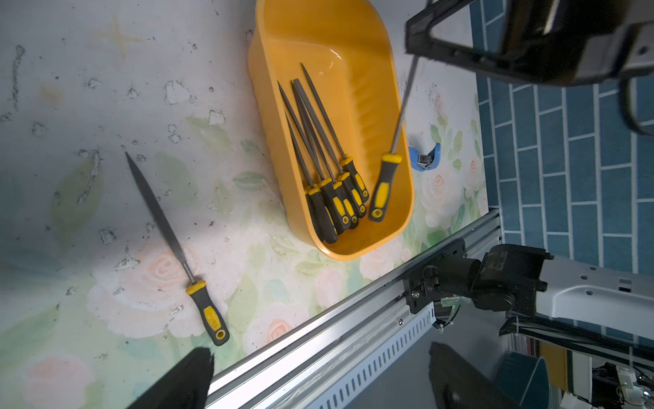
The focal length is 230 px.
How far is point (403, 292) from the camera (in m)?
0.389
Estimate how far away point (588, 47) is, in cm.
10.5
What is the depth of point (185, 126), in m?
0.206
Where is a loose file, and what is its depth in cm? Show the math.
Location: (174, 246)
Edge pixels: (131, 157), (224, 343)
Size in the image = sqrt((224 - 131)^2 + (343 - 157)^2) = 208 px
Actual size: about 17.1 cm
Depth = focal length * actual size / size in the image = 230 * 17.1 / 208 = 18.9 cm
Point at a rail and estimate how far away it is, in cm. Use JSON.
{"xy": [354, 319], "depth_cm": 32.3}
